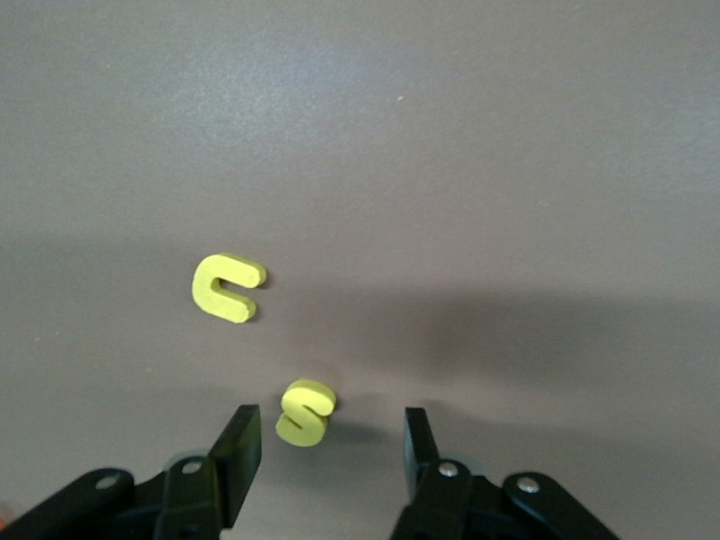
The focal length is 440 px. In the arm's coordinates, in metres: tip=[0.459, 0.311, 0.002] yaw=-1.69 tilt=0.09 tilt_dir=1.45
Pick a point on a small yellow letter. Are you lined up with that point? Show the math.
Small yellow letter: pixel (308, 399)
Where the gripper would land: (338, 416)
Gap right in the picture ~ -0.010 m
Gap up in the picture ~ 0.011 m
Picture right, in the arm's axes = (cos(yaw), sin(yaw)) = (cos(-1.69), sin(-1.69)) = (-0.119, -0.993)
Picture up, in the arm's axes = (-sin(yaw), cos(yaw)) = (0.993, -0.119)
Move = gap right * picture right + gap up * picture up = -0.010 * (-0.119, -0.993) + 0.011 * (0.993, -0.119) = (0.012, 0.009) m
Goal = tip + move = (0.459, 0.311) + (0.012, 0.009) = (0.471, 0.320) m
Length of the move = sqrt(0.012**2 + 0.009**2) = 0.015 m
Lined up (within 0.02 m)? 0.015 < 0.02, so yes
